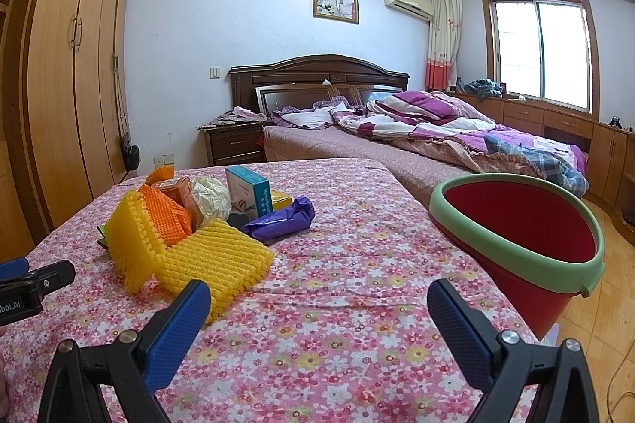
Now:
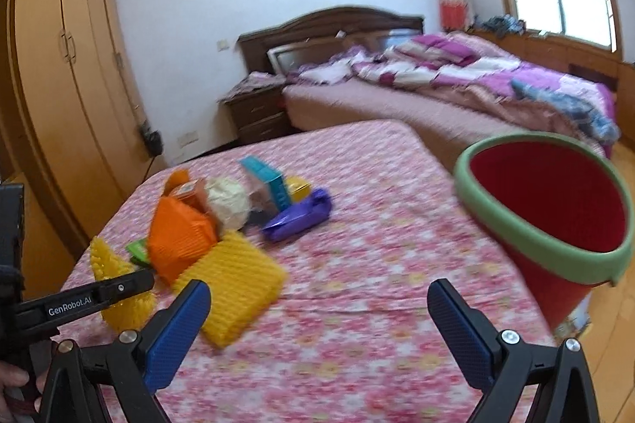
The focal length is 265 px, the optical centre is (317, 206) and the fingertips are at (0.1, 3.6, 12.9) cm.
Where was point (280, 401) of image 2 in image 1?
[252, 392]
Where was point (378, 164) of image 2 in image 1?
[356, 191]
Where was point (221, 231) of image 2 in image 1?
[199, 225]
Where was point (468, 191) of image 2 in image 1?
[444, 212]
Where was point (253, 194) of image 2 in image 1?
[234, 202]
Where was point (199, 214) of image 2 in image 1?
[180, 206]
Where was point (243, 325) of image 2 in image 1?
[215, 313]
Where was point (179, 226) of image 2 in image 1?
[158, 213]
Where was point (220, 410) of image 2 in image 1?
[180, 400]
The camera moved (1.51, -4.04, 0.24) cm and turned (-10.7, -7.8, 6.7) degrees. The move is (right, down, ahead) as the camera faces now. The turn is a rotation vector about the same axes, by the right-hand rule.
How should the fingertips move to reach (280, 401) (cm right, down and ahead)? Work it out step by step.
In image 1: (252, 392)
Lens distortion: too large to triangulate
Estimated depth ~ 12.5 cm
Right of the camera ~ -2.3 cm
Down from the camera ~ 11.7 cm
Offset = (right, down, depth) - fingertips = (-2.3, 11.7, 12.5) - (0.1, 3.6, 12.9) = (-2.4, 8.1, -0.4) cm
Would closing now pinch that exact spot? no
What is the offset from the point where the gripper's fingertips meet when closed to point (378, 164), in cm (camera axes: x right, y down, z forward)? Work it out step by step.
In image 1: (356, 191)
Lens distortion: small
With the camera's turn undone = (356, 191) rotated by (10.7, 7.8, -6.7) degrees = (391, 132)
Parallax in y = 132 - 164 = -32 px
Pixels from centre = 132 - 206 = -74 px
Depth = (focal length * move down - pixels from centre * move ahead) / parallax = (265 * (-4.04) - (-74) * 0.24) / (-32) = (-1070.6 - (-17.76)) / (-32) = -1052.84 / (-32) = 32.9 cm
Right of the camera ~ 7.7 cm
Down from the camera ~ -5.3 cm
Offset = (right, down, depth) - fingertips = (7.7, -5.3, 32.9) - (0.1, 3.6, 12.9) = (7.6, -8.9, 20.0) cm
Would closing now pinch that exact spot? no
